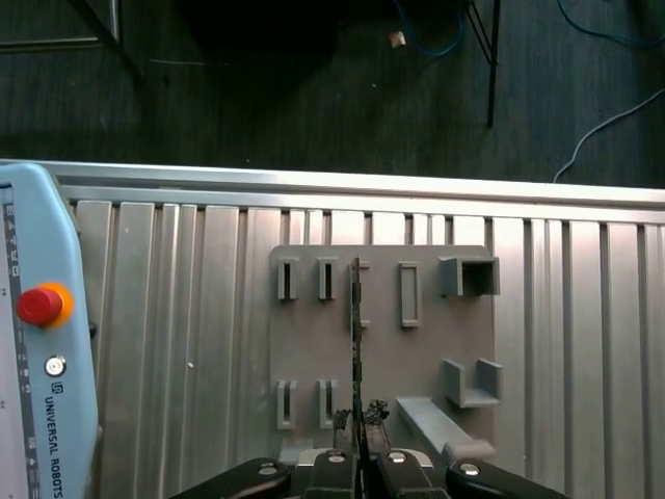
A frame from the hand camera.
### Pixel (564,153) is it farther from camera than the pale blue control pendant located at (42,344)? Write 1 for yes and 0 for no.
1

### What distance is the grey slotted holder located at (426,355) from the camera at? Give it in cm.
Roughly 37.8 cm.

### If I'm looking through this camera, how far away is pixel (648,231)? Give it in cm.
Roughly 40.9 cm.

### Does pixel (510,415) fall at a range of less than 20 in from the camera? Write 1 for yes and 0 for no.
1

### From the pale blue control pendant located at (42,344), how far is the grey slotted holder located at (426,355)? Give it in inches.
Roughly 12.8 in.

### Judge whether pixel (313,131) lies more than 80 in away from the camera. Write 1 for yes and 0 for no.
0

